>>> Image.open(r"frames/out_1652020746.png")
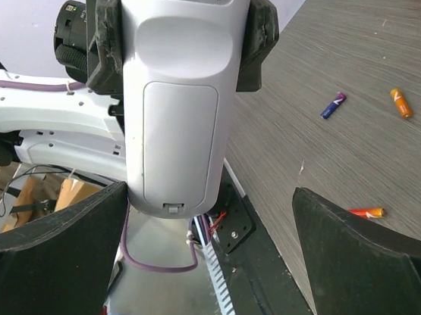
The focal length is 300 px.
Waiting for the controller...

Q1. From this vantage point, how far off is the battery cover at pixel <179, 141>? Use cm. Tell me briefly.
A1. Roughly 11.8 cm.

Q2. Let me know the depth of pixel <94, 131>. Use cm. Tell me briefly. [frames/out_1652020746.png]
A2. That's 33.8 cm.

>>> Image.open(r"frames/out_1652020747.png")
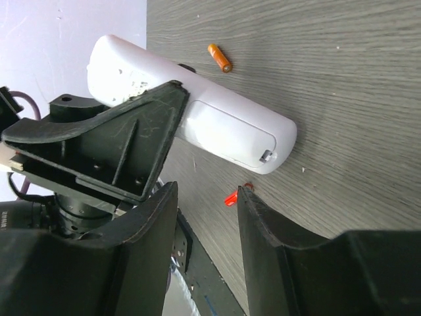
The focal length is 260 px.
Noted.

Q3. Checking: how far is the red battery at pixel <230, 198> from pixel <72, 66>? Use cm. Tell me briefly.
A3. Straight line: 51.9 cm.

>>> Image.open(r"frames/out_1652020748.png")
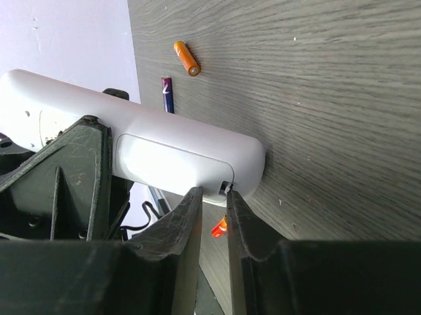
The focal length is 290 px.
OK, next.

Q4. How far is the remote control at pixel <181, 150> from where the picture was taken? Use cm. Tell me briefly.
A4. Somewhere near 14.0 cm.

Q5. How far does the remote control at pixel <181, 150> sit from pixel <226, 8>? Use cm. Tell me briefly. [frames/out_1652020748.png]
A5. Roughly 9.2 cm.

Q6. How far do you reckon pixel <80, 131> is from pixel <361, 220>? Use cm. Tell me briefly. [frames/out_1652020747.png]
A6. It's about 17.3 cm.

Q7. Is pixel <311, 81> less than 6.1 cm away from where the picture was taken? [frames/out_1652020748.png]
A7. No

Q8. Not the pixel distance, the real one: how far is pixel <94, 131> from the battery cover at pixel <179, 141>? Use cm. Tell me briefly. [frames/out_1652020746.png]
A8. Around 25.1 cm.

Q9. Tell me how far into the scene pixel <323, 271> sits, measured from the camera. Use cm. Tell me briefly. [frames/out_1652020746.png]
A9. I'd estimate 10.6 cm.

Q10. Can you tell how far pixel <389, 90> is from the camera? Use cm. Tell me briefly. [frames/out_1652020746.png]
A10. Somewhere near 36.6 cm.

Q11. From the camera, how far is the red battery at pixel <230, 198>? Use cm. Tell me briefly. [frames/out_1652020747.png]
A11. The camera is 25.1 cm from the red battery at pixel <230, 198>.

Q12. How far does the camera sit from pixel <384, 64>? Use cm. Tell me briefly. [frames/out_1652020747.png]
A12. It's 12.5 cm away.

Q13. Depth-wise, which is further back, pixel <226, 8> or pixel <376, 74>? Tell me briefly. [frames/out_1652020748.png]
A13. Pixel <226, 8>, I'd say.

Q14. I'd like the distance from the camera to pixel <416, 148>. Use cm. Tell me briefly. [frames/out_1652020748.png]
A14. The camera is 7.6 cm from pixel <416, 148>.

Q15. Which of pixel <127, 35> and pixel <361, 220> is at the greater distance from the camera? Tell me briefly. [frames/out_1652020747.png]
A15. Pixel <127, 35> is further away.

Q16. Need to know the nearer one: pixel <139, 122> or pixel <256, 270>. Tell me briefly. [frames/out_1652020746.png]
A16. The nearer one is pixel <139, 122>.

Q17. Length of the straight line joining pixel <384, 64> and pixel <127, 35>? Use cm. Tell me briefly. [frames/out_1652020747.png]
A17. About 59.0 cm, straight-line.

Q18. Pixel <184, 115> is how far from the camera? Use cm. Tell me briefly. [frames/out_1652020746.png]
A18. Depth: 11.3 cm.

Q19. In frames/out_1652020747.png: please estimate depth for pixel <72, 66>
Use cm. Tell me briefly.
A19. Estimated at 56.9 cm.

